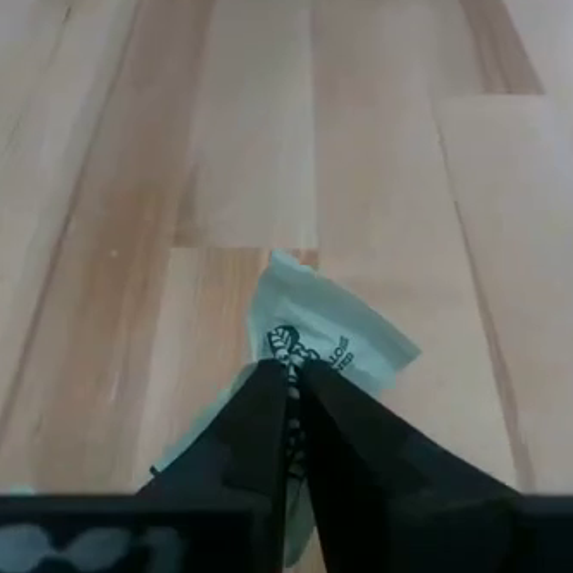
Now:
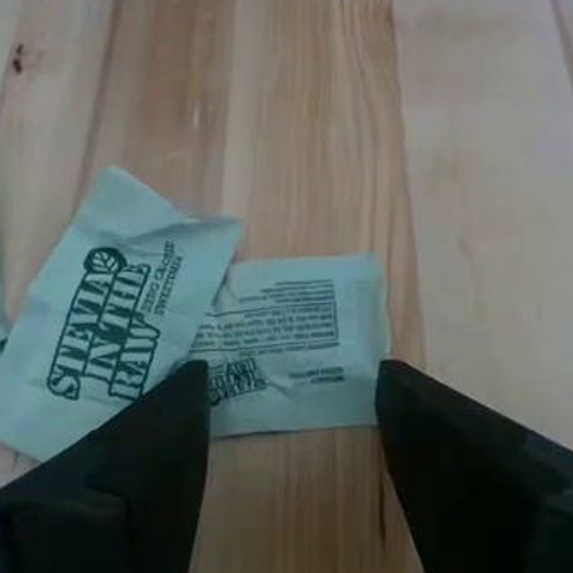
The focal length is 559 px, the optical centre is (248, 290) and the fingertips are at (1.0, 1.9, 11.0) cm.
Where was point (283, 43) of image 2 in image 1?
[209, 308]
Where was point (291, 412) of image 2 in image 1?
out of view
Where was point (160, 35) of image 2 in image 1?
[92, 294]
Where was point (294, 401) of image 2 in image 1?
out of view
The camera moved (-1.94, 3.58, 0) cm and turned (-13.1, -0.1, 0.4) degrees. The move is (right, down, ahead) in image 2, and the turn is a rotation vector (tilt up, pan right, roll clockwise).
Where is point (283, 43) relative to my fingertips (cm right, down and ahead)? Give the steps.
Same point in image 1: (209, 308)
Lens distortion: small
With the camera's turn undone = (209, 308) rotated by (13.1, 0.1, -0.4) degrees = (209, 179)
Parallax in y = 179 - 43 = 136 px
Pixels from centre = 179 - 290 = -111 px
Depth = (focal length · move down - pixels from centre · move ahead) / parallax = (559 · 3.58 - (-111) · 0) / 136 = (2001.22 - 0) / 136 = 2001.22 / 136 = 14.7 cm
Right of the camera = (x - centre x) · depth / focal length = (283 - 248) · 14.7 / 559 = 0.9 cm
Down from the camera = (y - centre y) · depth / focal length = (43 - 290) · 14.7 / 559 = -6.5 cm
Offset = (right, down, depth) - fingertips = (0.9, -6.5, 14.7) - (1.0, 1.9, 11.0) = (-0.1, -8.4, 3.7) cm
If I closed now, would that point be between the fingertips? no
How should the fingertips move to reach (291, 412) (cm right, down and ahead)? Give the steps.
Same point in image 1: out of view, so can't triangulate
Depth by eye ≈ 11.0 cm
Right of the camera = (x - centre x) · depth / focal length = (291 - 248) · 11.0 / 559 = 0.8 cm
Down from the camera = (y - centre y) · depth / focal length = (412 - 290) · 11.0 / 559 = 2.4 cm
Offset = (right, down, depth) - fingertips = (0.8, 2.4, 11.0) - (1.0, 1.9, 11.0) = (-0.2, 0.5, 0.0) cm
If I closed now, would that point be between the fingertips? yes
